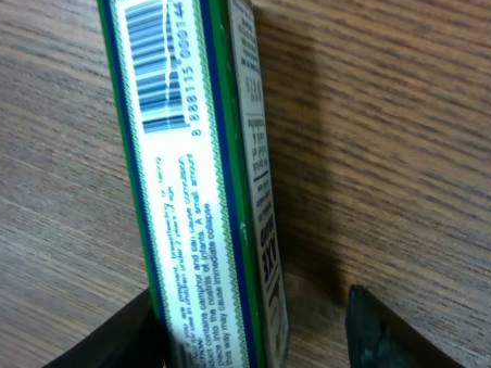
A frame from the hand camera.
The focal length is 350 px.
Is the black-and-white barcode at (148, 20) right of the gripper or left of it?
left

Is the green box at (177, 20) right of the gripper or left of it?
left

